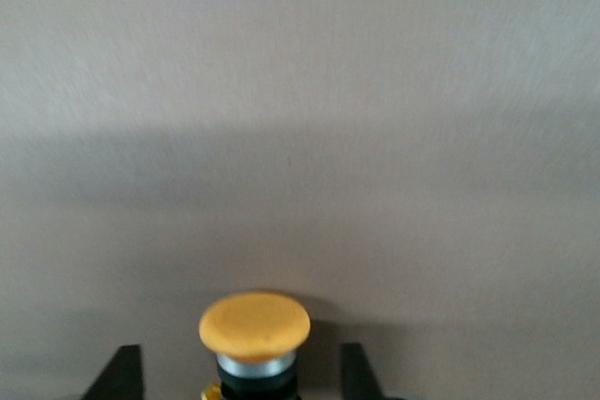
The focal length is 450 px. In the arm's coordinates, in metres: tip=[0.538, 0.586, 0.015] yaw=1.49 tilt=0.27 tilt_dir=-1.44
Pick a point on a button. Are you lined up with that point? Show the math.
Button: at (253, 326)
Spot straight below the gripper: (241, 360)
Gap right in the image ≈ 0.008 m
Gap up in the image ≈ 0.017 m
Image right, in the arm's axes = (cos(yaw), sin(yaw)) = (cos(1.49), sin(1.49)) = (0.081, 0.997)
Image up, in the arm's axes = (-sin(yaw), cos(yaw)) = (-0.997, 0.081)
Move = gap right * image right + gap up * image up = 0.008 * (0.081, 0.997) + 0.017 * (-0.997, 0.081) = (-0.016, 0.009) m
Goal = tip + move = (0.538, 0.586) + (-0.016, 0.009) = (0.522, 0.595) m
Distance to move = sqrt((-0.016)^2 + 0.009^2) = 0.018 m
Lined up (within 0.02 m)? 0.018 < 0.02, so yes
